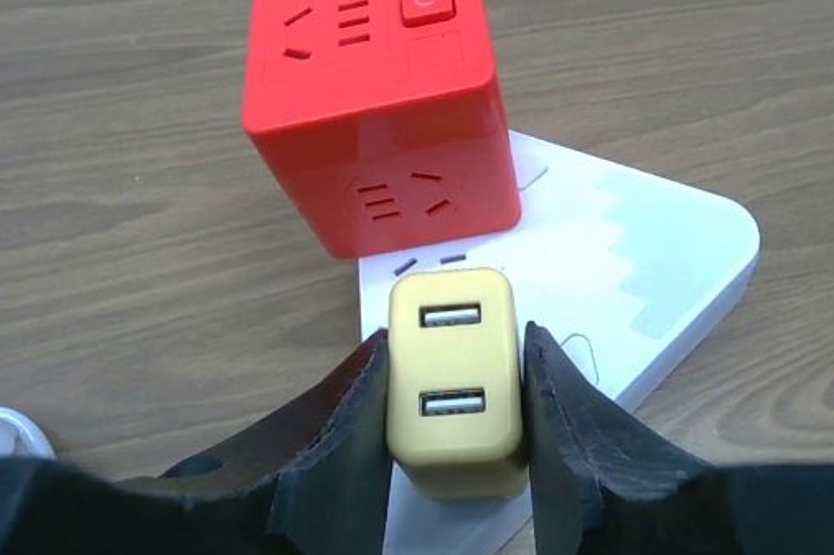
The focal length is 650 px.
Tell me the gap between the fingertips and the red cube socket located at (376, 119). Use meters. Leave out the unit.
0.054
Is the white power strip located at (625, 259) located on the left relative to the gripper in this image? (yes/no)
No
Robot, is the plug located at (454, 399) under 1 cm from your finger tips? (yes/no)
No
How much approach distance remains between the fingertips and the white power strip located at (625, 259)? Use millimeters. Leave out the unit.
28
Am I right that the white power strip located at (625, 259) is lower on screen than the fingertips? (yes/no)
No
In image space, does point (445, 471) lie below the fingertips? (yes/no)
Yes
